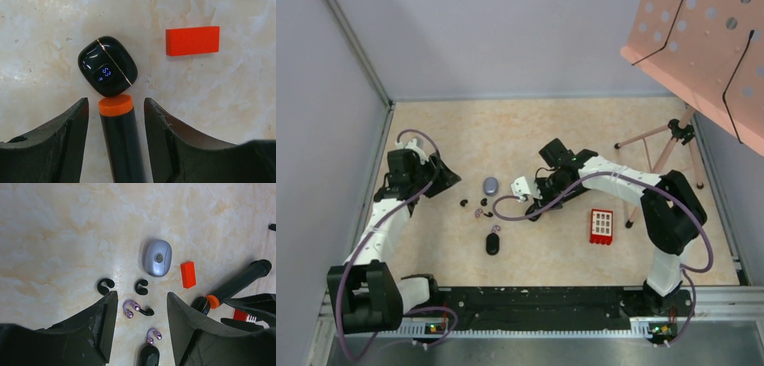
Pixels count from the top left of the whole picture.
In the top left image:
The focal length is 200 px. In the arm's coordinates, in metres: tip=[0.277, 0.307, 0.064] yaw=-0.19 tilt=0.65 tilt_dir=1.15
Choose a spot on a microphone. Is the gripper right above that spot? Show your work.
Microphone: at (123, 147)
Going straight down, the gripper lands at: (111, 92)
Offset right in the picture ~ 0.009 m
Offset up in the picture ~ -0.052 m
Picture right, in the arm's axes = (cos(yaw), sin(yaw)) = (cos(-0.19), sin(-0.19)) = (0.982, -0.189)
Picture up, in the arm's axes = (-sin(yaw), cos(yaw)) = (0.189, 0.982)
Move = offset right * picture right + offset up * picture up = 0.009 * (0.982, -0.189) + (-0.052) * (0.189, 0.982) = (-0.001, -0.053) m
Goal = tip + move = (0.277, 0.307) + (-0.001, -0.053) = (0.276, 0.254) m
Distance to move = sqrt((-0.001)**2 + (-0.053)**2) = 0.053 m
Lined up (within 0.02 m)? 0.053 >= 0.02, so no
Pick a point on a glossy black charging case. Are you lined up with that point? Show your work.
Glossy black charging case: at (107, 72)
Going straight down, the gripper lands at: (111, 92)
Offset right in the picture ~ -0.005 m
Offset up in the picture ~ 0.018 m
Picture right, in the arm's axes = (cos(yaw), sin(yaw)) = (cos(-0.19), sin(-0.19)) = (0.982, -0.189)
Picture up, in the arm's axes = (-sin(yaw), cos(yaw)) = (0.189, 0.982)
Move = offset right * picture right + offset up * picture up = -0.005 * (0.982, -0.189) + 0.018 * (0.189, 0.982) = (-0.002, 0.019) m
Goal = tip + move = (0.277, 0.307) + (-0.002, 0.019) = (0.275, 0.326) m
Distance to move = sqrt((-0.002)**2 + 0.019**2) = 0.019 m
Lined up (within 0.02 m)? 0.019 < 0.02, so yes
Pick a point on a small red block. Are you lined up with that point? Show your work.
Small red block: at (192, 40)
Going straight down, the gripper lands at: (111, 92)
Offset right in the picture ~ 0.078 m
Offset up in the picture ~ 0.046 m
Picture right, in the arm's axes = (cos(yaw), sin(yaw)) = (cos(-0.19), sin(-0.19)) = (0.982, -0.189)
Picture up, in the arm's axes = (-sin(yaw), cos(yaw)) = (0.189, 0.982)
Move = offset right * picture right + offset up * picture up = 0.078 * (0.982, -0.189) + 0.046 * (0.189, 0.982) = (0.085, 0.030) m
Goal = tip + move = (0.277, 0.307) + (0.085, 0.030) = (0.362, 0.337) m
Distance to move = sqrt(0.085**2 + 0.030**2) = 0.090 m
Lined up (within 0.02 m)? 0.090 >= 0.02, so no
